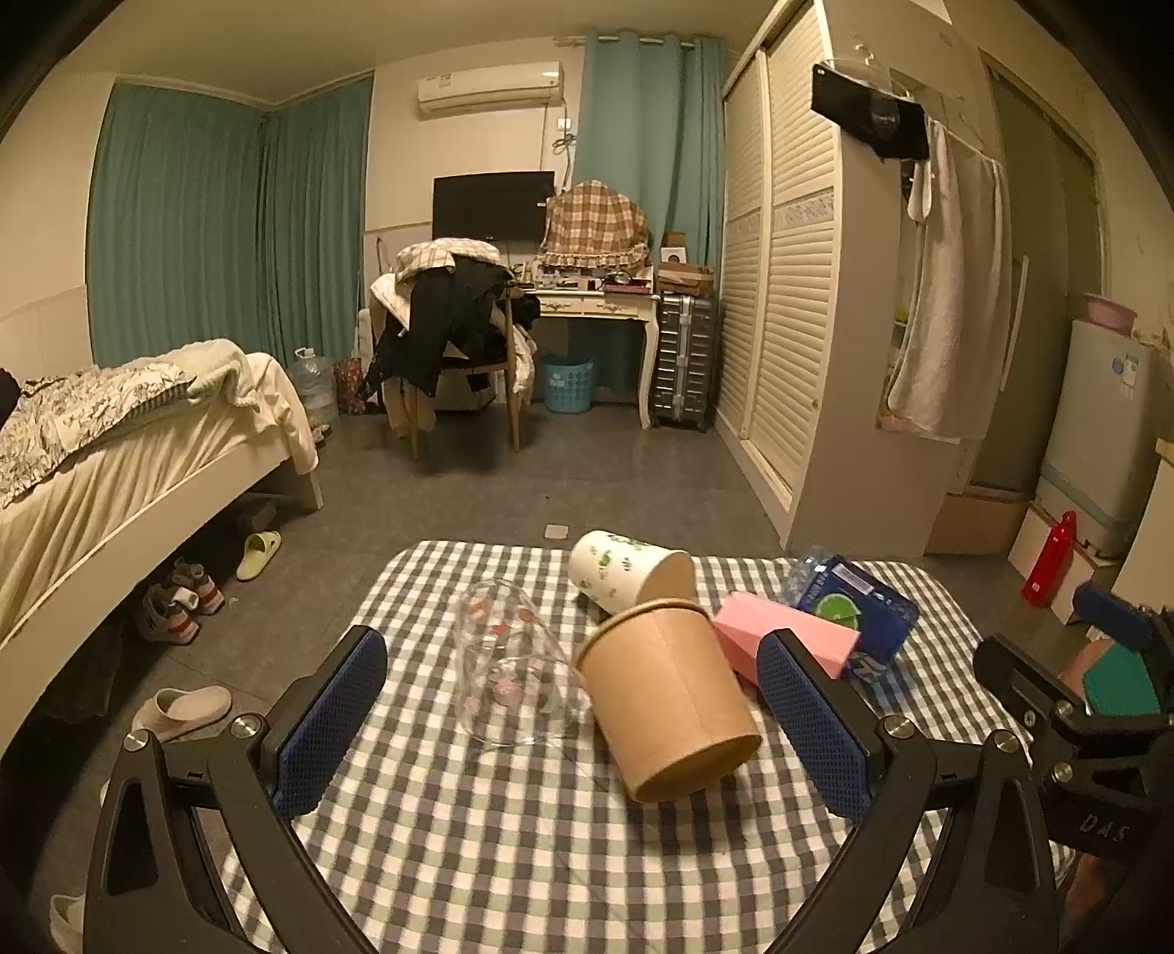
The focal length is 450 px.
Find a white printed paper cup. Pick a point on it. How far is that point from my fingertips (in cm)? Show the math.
Where the fingertips would meet: at (569, 618), depth ≈ 13.1 cm
White printed paper cup: at (628, 569), depth ≈ 30.3 cm
Forward = object depth - fingertip depth = 30.3 - 13.1 = 17.2 cm
Right of the fingertips ≈ 4.0 cm
Down from the fingertips ≈ 1.1 cm
Distance = sqrt(forward^2 + right^2 + down^2) = sqrt(17.2^2 + 4.0^2 + 1.1^2) = 17.7 cm
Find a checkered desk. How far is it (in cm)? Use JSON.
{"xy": [513, 843], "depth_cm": 17.8}
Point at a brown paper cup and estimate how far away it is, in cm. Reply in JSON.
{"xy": [672, 704], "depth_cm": 18.8}
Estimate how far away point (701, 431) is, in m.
2.283
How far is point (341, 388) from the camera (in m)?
2.379
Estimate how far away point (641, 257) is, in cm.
212.9
